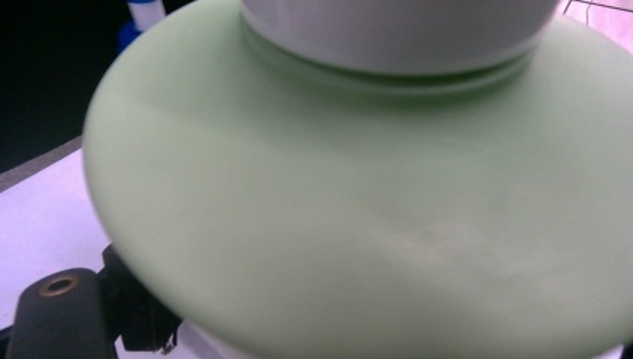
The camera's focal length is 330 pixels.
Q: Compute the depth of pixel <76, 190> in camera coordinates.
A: 15.0 inches
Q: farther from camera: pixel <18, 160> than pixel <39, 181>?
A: Yes
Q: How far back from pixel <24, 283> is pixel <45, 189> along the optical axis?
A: 3.0 inches
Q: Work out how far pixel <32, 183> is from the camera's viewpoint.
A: 15.2 inches
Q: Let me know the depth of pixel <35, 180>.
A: 15.3 inches
